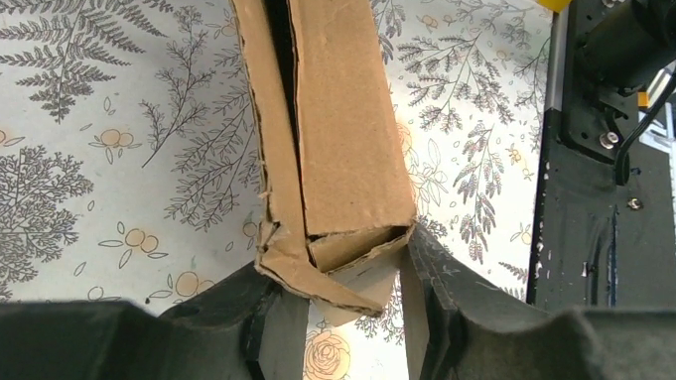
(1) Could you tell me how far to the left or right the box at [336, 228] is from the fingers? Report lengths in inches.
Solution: left: 0.2
